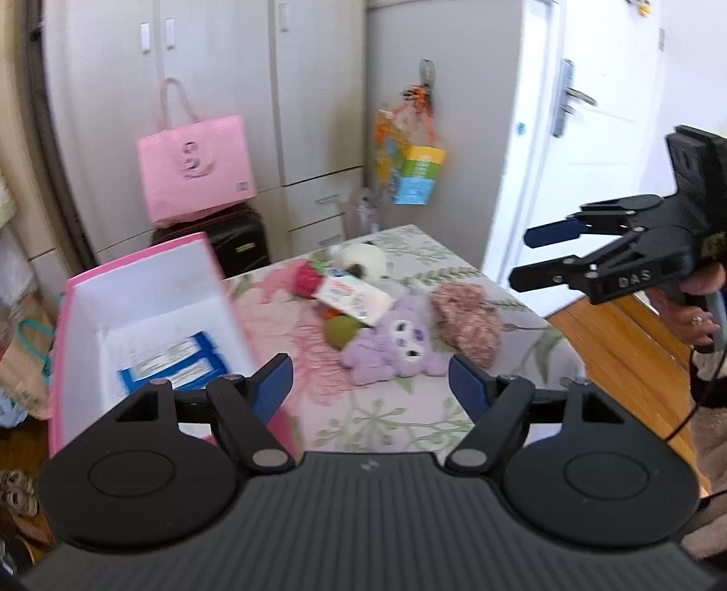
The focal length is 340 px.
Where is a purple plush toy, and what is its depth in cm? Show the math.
Location: (397, 348)
Edge pixels: (344, 366), (429, 332)
Span in the image = sqrt((429 - 344)^2 + (366 - 332)^2) = 92 px
True span: about 10.1 cm
Distance from the camera = focal length * true span / span in the image = 340 * 10.1 / 92 = 37.3 cm
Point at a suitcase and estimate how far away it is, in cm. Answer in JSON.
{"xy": [236, 230], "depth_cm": 87.5}
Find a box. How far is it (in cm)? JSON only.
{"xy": [127, 308], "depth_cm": 37.4}
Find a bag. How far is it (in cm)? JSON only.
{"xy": [195, 169], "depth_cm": 79.9}
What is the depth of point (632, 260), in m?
0.151
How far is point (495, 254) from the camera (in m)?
0.906
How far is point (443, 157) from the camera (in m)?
0.900
